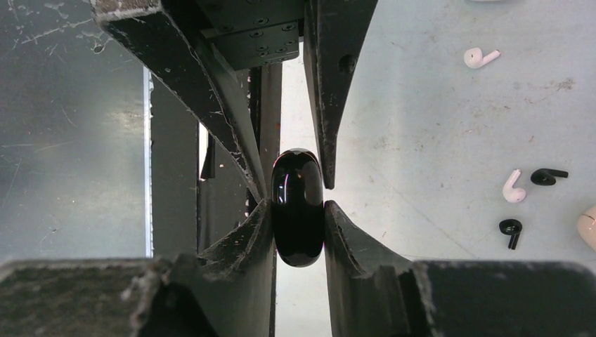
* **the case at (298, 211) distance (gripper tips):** 2 centimetres
